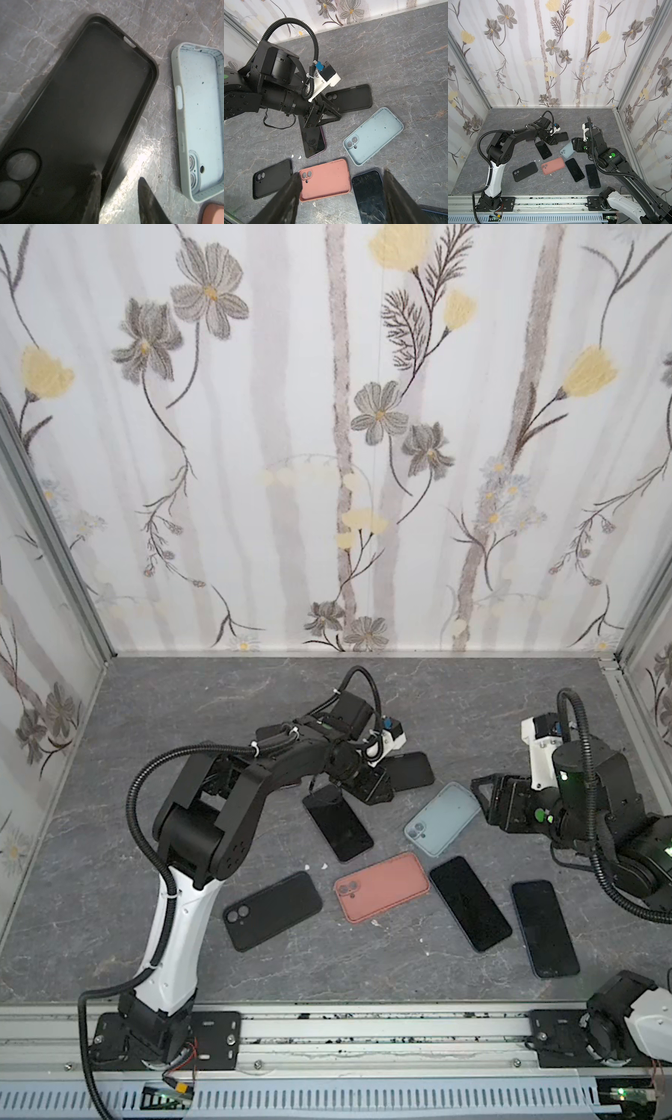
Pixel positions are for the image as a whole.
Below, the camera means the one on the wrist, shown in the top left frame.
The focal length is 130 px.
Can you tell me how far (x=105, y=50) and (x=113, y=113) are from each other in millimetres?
50

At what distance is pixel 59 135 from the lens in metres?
0.093

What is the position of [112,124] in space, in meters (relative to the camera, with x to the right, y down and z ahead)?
(0.001, 0.010, 0.106)

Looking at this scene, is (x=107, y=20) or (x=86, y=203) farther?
(x=107, y=20)

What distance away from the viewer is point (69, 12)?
9.9 centimetres

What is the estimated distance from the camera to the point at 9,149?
0.084 meters

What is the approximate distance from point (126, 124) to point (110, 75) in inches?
1.66

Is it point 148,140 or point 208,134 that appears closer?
point 148,140

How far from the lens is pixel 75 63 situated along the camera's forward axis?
0.321ft

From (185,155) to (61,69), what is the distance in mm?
130

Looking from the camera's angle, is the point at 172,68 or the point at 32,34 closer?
the point at 32,34

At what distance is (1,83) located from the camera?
84 millimetres

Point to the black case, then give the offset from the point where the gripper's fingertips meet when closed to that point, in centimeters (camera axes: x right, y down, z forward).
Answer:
(69, 108), offset (-3.5, -5.2, 0.1)

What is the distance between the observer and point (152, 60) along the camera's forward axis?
11.8 centimetres

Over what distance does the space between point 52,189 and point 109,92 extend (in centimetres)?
7.9

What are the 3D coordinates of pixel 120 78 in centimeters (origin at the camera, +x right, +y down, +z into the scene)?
(0.8, -2.7, 10.9)

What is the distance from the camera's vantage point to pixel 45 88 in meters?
0.091

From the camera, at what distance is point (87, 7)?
103 mm
